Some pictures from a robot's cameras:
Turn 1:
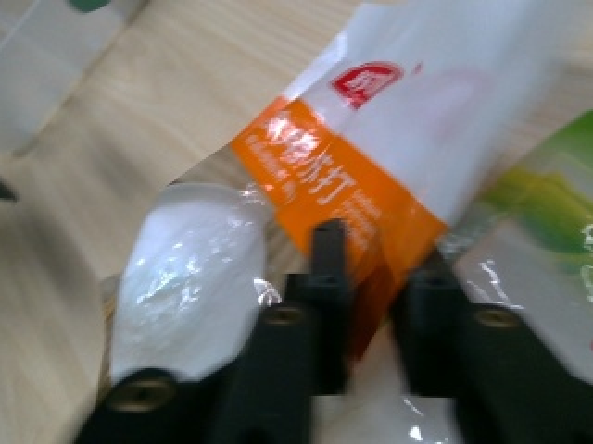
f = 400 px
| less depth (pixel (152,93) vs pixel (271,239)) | pixel (271,239) |
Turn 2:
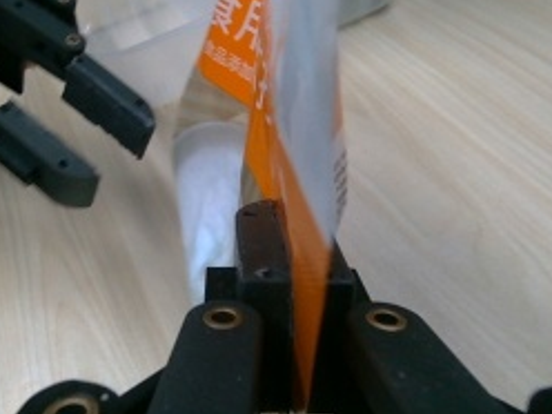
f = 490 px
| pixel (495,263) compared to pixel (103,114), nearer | pixel (103,114) |
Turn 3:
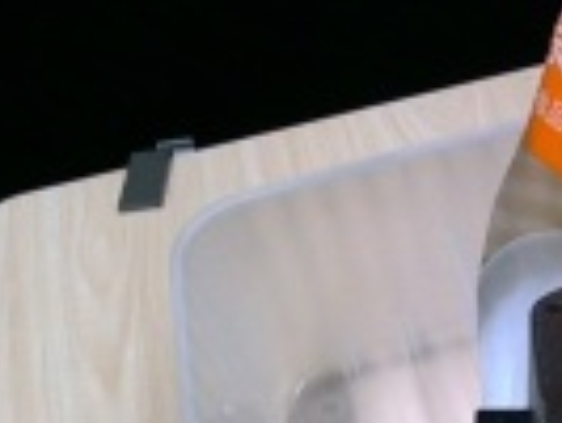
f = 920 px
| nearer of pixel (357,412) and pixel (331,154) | pixel (357,412) |
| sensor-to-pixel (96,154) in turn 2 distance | 28.3 cm |
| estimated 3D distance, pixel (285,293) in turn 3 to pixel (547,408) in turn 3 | 26.9 cm |
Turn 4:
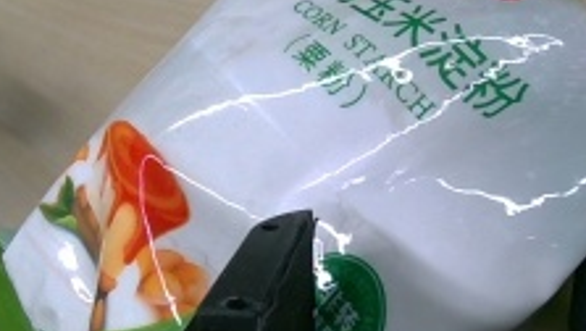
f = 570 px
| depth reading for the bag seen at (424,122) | 9.5 cm |
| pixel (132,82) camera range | 22.6 cm |
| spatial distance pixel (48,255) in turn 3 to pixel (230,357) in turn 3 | 17.7 cm |
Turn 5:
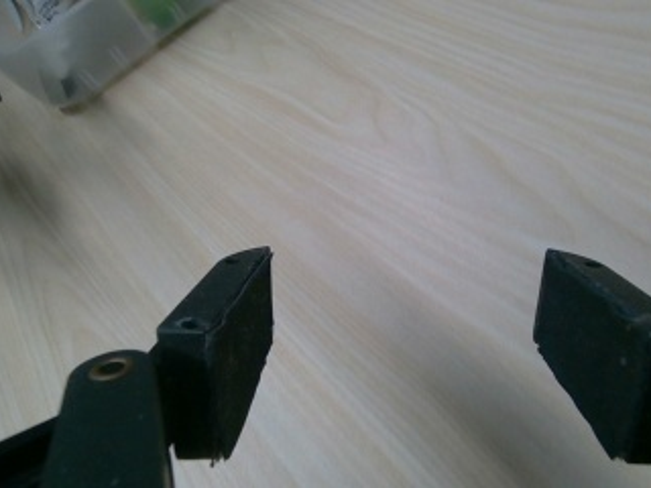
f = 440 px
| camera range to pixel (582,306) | 7.8 cm |
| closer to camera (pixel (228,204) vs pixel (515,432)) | pixel (515,432) |
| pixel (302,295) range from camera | 18.6 cm |
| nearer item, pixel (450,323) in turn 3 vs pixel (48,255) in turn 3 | pixel (450,323) in turn 3 |
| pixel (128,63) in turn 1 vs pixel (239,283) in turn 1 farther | pixel (128,63) in turn 1 |
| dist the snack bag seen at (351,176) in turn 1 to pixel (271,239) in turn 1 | 3.2 cm |
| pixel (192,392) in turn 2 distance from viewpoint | 5.6 cm |
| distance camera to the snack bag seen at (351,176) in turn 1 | 11.8 cm |
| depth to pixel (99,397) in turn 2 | 5.7 cm |
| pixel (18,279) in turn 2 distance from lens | 23.0 cm |
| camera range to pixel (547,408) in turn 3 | 7.7 cm |
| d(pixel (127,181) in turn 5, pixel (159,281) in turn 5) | 7.9 cm |
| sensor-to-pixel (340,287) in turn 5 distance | 18.1 cm |
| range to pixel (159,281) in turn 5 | 21.6 cm |
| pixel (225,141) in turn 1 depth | 21.9 cm |
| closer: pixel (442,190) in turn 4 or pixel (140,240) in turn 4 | pixel (442,190) in turn 4 |
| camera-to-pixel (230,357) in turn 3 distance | 32.0 cm |
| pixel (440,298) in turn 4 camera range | 8.3 cm |
